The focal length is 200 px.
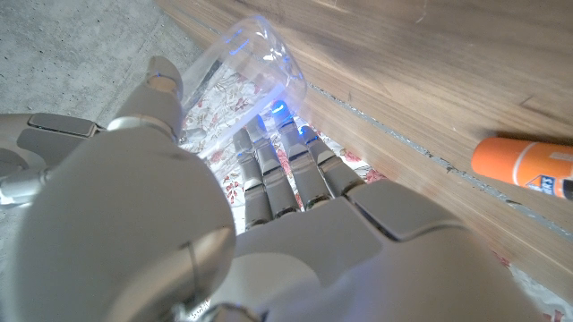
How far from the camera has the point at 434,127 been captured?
0.191 metres

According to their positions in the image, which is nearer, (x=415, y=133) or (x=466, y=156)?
(x=466, y=156)

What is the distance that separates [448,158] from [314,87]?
19.4 centimetres

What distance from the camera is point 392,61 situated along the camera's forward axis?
0.157 meters

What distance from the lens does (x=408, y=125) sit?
220mm

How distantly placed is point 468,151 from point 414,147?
69mm

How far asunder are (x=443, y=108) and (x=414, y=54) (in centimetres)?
5.4

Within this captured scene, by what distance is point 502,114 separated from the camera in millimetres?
130

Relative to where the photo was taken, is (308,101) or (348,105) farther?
(308,101)

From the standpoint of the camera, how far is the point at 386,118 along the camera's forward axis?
242 mm

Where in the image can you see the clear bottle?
(243, 66)

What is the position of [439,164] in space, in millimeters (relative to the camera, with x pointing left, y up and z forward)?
(-193, 2, 246)

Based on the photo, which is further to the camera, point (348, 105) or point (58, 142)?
point (348, 105)

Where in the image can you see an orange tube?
[529,165]

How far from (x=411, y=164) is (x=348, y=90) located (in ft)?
0.513

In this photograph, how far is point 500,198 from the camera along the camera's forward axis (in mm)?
214

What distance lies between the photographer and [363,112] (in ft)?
0.888

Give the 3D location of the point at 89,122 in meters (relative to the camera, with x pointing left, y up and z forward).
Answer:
(0.207, 0.043, 0.214)

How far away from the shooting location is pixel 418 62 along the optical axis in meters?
0.141
